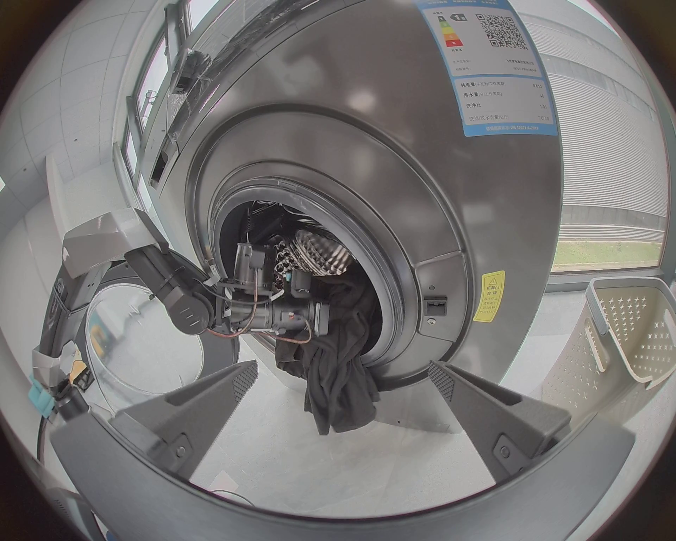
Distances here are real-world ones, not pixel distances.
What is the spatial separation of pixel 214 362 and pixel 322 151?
456 millimetres

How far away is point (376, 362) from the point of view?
244mm

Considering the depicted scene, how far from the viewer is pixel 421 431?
35.6 cm

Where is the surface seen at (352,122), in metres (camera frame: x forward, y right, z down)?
(0.100, 0.009, -0.097)

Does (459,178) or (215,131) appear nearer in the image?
(459,178)

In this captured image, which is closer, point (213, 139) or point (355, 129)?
point (355, 129)

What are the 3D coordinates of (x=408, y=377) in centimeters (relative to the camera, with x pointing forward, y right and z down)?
(23.3, 10.0, 15.4)

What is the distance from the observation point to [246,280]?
19.5 centimetres

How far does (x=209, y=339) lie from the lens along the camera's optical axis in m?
0.32

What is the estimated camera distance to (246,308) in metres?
0.20

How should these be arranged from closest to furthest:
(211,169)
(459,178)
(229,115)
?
(459,178)
(229,115)
(211,169)

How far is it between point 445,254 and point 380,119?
0.10 meters

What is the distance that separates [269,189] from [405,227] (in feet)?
0.42

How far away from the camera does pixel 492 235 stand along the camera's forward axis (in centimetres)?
10.0

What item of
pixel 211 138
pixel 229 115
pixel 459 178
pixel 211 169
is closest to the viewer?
pixel 459 178

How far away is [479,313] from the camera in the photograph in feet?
0.44

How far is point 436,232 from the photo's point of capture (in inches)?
4.78

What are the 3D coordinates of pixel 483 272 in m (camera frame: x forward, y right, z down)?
(0.115, 0.108, 0.001)

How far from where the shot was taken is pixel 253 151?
0.14 meters

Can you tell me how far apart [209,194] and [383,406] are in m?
0.50

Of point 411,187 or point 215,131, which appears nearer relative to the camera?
point 411,187

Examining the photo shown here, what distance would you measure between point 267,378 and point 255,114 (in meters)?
0.82
